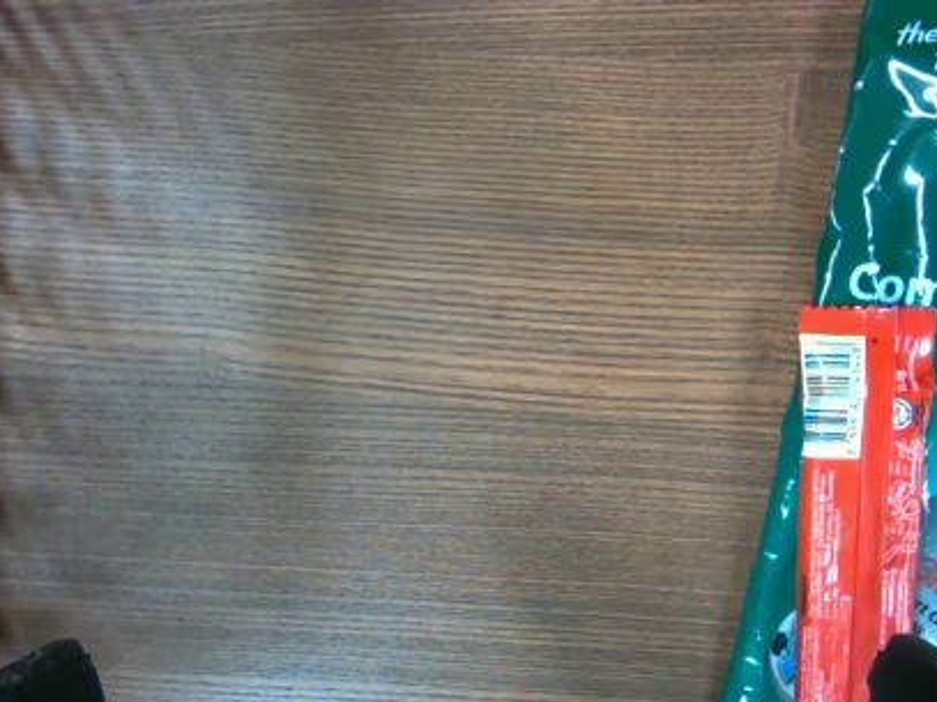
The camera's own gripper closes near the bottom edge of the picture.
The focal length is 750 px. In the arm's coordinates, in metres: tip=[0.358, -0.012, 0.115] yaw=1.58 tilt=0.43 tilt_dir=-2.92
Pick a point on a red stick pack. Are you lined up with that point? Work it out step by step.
Red stick pack: pixel (864, 344)
Going straight down, the gripper lands at: (527, 516)
Gap right in the picture ≈ 0.086 m
Gap up in the picture ≈ 0.050 m
Picture right, in the arm's axes = (cos(yaw), sin(yaw)) = (cos(1.58), sin(1.58)) = (-0.009, 1.000)
Picture up, in the arm's axes = (-sin(yaw), cos(yaw)) = (-1.000, -0.009)
Move = gap right × picture right + gap up × picture up = 0.086 × (-0.009, 1.000) + 0.050 × (-1.000, -0.009) = (-0.051, 0.086) m
Target = tip + move = (0.358, -0.012) + (-0.051, 0.086) = (0.307, 0.074) m
Distance to move = √((-0.051)² + 0.086²) = 0.100 m
Lined up (within 0.02 m)? 0.100 ≥ 0.02, so no
